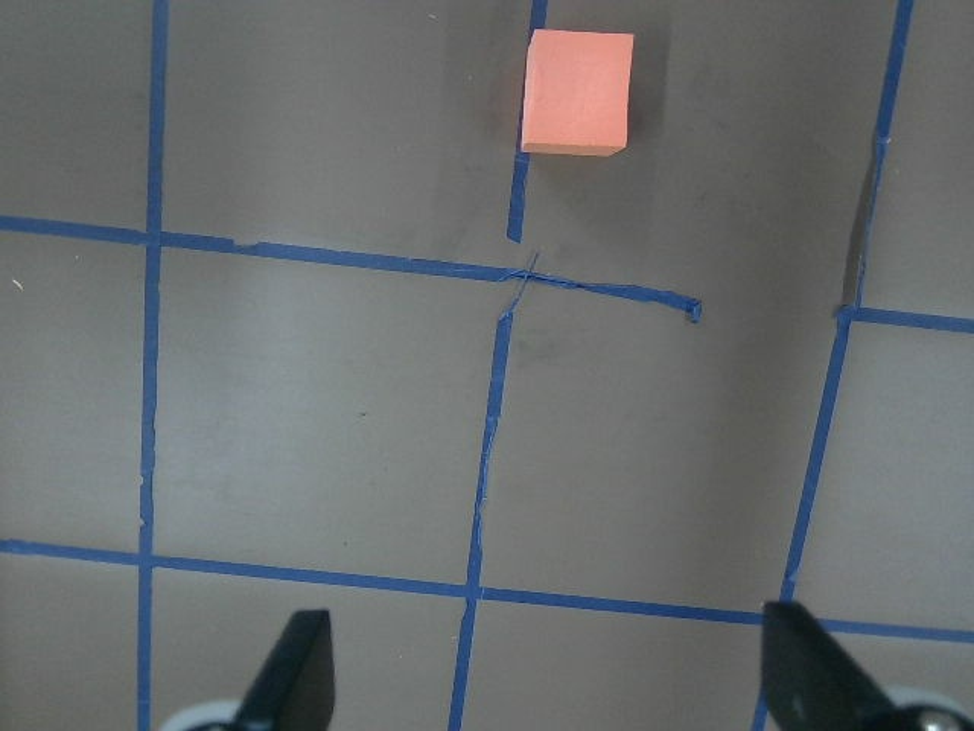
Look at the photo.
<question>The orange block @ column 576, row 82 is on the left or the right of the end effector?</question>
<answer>Right</answer>
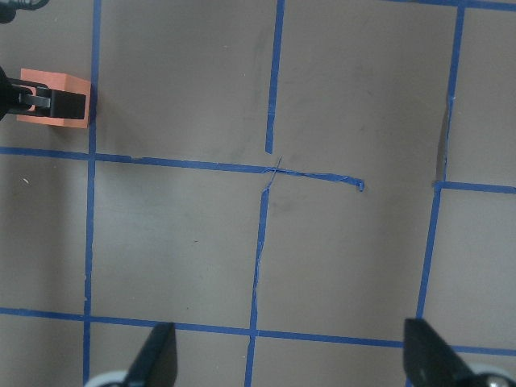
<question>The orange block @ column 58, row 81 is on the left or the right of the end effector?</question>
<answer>Left</answer>
